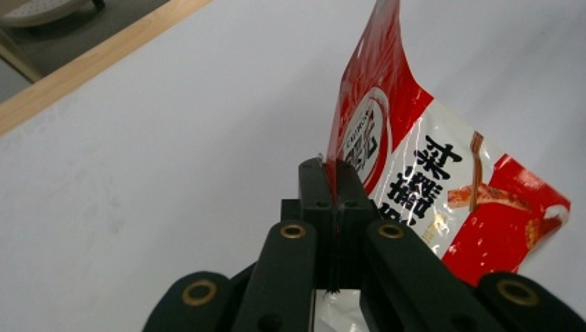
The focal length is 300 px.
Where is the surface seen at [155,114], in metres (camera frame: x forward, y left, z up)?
(0.294, 0.135, 0.051)

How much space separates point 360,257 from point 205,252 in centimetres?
16.5

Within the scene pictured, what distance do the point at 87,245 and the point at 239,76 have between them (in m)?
0.200

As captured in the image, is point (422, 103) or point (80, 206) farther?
point (80, 206)

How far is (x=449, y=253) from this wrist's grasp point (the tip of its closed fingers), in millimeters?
114

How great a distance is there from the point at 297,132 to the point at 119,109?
186 mm

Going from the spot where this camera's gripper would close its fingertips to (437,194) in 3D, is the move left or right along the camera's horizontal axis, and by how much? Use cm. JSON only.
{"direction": "right", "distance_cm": 8.0}

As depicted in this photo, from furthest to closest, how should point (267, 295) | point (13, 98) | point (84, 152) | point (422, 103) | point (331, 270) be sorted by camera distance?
point (13, 98) → point (84, 152) → point (422, 103) → point (331, 270) → point (267, 295)

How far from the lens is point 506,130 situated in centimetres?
24.0

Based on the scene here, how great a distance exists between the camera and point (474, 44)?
0.956 ft

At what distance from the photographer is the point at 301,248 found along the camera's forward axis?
0.224 feet

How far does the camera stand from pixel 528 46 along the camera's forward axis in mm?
282

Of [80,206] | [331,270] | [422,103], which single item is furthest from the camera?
[80,206]

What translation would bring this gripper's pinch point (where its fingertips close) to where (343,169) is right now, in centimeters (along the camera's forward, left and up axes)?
(0.5, -1.0, 0.6)

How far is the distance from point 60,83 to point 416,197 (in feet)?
1.376

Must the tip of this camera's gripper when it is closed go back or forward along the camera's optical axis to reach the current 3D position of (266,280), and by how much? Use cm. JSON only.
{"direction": "back", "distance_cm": 5.5}

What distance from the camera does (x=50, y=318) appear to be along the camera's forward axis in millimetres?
208

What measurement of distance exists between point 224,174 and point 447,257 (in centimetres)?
17.2

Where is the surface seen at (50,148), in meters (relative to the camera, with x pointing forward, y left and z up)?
(0.286, 0.234, 0.017)

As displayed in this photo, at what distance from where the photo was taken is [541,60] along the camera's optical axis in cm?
27.2

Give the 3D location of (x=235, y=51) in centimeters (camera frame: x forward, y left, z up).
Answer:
(32.5, 6.3, 12.4)

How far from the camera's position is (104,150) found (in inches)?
10.96

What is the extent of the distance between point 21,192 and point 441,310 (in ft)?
1.122

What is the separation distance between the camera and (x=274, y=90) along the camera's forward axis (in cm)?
29.1

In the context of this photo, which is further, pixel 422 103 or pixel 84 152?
pixel 84 152

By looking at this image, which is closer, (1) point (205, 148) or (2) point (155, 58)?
(1) point (205, 148)

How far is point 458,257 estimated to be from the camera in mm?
177
